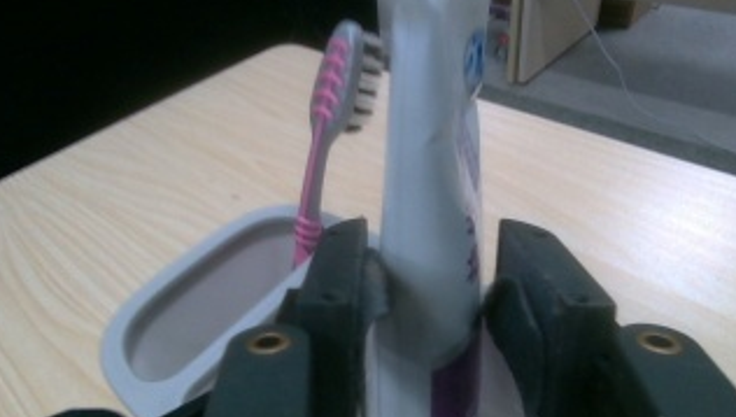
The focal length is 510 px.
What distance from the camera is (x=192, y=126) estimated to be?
448 millimetres

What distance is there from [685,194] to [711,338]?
0.111 m

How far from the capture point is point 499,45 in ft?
6.190

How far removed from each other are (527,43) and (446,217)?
66.42 inches

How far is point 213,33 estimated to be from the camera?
2.223ft

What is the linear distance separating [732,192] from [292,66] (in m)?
0.392

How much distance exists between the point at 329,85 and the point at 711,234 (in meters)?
0.262

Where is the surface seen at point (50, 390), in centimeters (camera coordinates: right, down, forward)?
(-16.3, 9.3, 26.1)

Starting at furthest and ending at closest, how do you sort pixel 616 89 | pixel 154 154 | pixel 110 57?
pixel 616 89 → pixel 110 57 → pixel 154 154

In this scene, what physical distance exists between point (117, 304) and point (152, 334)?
0.577ft

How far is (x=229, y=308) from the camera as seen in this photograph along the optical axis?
0.167 metres

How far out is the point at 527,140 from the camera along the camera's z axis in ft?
1.234

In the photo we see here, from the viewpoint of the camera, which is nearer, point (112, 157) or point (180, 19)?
point (112, 157)

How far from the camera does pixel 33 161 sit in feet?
1.777

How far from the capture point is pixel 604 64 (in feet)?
5.720

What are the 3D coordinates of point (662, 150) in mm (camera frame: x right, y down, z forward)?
(816, -161, 1372)

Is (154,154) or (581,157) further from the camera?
(154,154)

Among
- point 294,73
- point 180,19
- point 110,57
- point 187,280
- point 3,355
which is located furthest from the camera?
point 180,19

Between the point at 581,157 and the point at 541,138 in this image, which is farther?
the point at 541,138

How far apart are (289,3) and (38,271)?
56.6cm

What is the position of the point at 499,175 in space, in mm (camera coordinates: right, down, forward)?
(91, -22, 348)

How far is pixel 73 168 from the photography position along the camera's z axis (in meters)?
0.419

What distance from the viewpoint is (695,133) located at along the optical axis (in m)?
1.407
